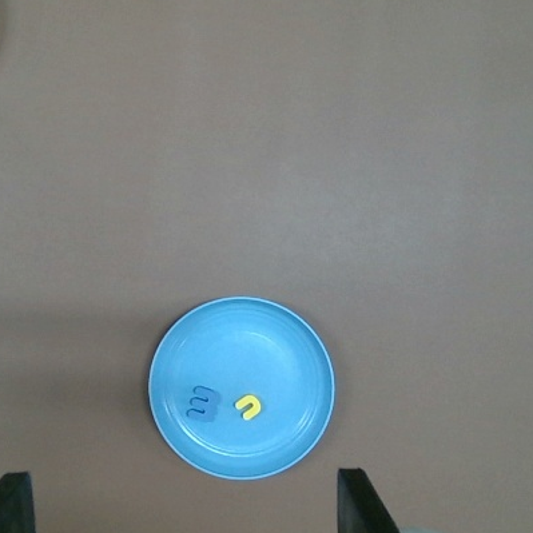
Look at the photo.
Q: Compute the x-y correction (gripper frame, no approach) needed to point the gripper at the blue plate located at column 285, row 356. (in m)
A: It's 0.084 metres right and 0.058 metres down.
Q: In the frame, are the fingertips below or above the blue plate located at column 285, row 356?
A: The fingertips appear below the blue plate located at column 285, row 356 in the frame.
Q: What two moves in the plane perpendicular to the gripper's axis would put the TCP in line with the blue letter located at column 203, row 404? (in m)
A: Move 0.004 metres left and 0.111 metres down.
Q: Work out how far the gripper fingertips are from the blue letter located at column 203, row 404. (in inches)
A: 16.0 inches from the fingertips.
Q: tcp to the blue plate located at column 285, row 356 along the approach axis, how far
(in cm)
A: I'd say 39.2 centimetres.
